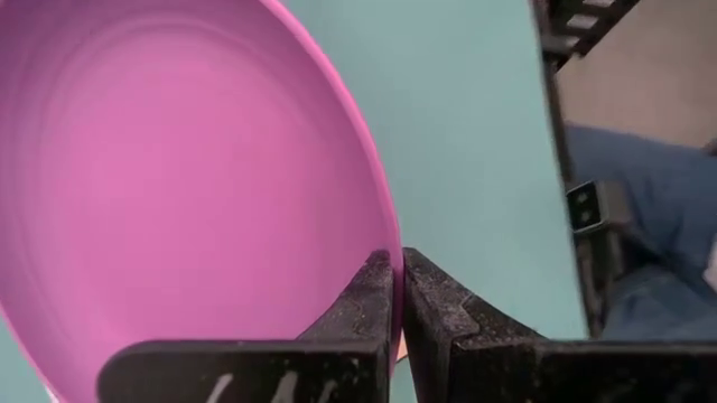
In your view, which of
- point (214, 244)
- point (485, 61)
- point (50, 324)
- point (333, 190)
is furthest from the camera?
point (485, 61)

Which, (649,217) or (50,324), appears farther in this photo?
(649,217)

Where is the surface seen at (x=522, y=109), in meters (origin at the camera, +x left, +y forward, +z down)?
(-0.174, 0.390, -0.104)

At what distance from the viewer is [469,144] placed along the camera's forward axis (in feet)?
1.202

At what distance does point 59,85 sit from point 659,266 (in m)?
0.706

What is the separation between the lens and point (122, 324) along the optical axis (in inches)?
6.41

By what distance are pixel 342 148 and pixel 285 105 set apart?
26mm

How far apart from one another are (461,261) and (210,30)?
26.7 centimetres

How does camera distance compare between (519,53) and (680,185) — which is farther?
(680,185)

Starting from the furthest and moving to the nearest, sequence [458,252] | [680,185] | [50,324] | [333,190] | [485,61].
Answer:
[680,185], [485,61], [458,252], [50,324], [333,190]

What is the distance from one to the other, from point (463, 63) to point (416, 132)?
0.111 meters

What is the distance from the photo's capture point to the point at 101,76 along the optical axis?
13.7 centimetres

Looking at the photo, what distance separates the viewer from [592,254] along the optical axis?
32.6 cm

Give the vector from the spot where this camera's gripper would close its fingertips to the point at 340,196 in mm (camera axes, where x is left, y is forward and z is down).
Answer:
(17, 9, -22)

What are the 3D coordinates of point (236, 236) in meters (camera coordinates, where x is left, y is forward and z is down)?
(0.048, 0.140, 0.012)

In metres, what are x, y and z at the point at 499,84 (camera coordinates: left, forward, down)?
(-0.152, 0.398, -0.133)

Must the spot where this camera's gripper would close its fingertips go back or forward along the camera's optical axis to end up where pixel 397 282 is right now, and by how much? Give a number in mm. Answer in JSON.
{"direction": "back", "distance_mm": 20}

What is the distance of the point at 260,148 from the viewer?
128mm

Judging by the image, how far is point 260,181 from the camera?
13.1cm

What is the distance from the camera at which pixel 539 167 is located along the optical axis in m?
0.366

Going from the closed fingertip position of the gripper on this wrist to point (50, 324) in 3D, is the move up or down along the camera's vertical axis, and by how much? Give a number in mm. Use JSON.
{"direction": "down", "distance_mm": 36}

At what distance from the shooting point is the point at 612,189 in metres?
0.315

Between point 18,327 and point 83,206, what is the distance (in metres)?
0.063

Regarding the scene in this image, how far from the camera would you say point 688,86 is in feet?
4.672

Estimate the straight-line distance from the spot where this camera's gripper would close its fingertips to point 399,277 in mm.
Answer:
20

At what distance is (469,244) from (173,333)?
0.250m

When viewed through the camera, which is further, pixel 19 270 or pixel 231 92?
pixel 19 270
